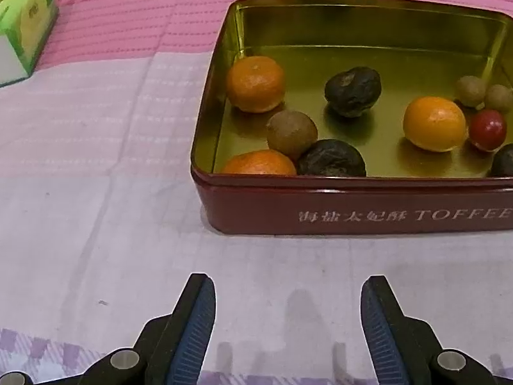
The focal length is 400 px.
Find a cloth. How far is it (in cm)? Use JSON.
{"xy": [18, 226], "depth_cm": 22.5}
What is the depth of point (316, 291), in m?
0.200
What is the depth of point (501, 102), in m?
0.257
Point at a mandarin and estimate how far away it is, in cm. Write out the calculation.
Location: (253, 78)
Edges: (255, 56), (255, 113)
Size in the image = 113 − 56 = 57 px
True size ≈ 3.9 cm
Distance = focal length × true size / size in the image = 400 × 3.9 / 57 = 27.4 cm
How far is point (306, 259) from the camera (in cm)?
21.1
